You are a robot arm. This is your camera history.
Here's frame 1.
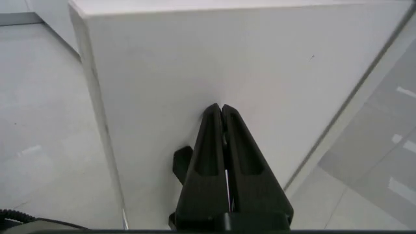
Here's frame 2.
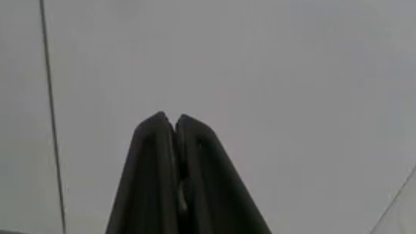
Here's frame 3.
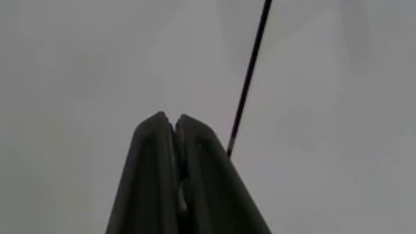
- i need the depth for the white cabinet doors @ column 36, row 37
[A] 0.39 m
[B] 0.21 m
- A
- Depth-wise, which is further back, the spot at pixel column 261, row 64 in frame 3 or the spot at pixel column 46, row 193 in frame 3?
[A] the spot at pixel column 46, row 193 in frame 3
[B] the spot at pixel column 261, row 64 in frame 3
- A
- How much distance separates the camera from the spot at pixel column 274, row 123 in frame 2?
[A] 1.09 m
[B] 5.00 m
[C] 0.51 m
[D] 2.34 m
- C
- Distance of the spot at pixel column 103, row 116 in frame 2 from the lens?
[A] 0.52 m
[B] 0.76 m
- A
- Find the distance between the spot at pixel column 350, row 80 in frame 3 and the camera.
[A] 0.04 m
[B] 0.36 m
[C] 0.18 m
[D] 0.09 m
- B
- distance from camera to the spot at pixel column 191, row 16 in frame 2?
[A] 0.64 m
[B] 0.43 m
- B
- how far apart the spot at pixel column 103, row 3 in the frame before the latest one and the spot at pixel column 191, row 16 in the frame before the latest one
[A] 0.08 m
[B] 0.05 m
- A
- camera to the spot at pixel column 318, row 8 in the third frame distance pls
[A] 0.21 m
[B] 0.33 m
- B
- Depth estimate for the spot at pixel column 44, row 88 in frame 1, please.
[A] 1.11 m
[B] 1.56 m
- A
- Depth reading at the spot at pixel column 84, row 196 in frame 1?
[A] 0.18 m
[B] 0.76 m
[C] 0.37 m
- B
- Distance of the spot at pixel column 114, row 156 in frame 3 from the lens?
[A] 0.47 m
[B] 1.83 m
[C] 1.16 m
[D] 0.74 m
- A
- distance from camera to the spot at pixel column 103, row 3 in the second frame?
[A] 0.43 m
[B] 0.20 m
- A
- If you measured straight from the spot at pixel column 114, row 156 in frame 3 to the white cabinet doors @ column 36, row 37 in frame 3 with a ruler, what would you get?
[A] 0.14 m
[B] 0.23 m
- A
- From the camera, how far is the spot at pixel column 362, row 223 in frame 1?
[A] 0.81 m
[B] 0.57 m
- A
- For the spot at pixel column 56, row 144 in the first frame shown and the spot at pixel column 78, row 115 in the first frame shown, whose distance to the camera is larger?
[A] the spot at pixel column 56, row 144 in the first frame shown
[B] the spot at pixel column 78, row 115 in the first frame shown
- B
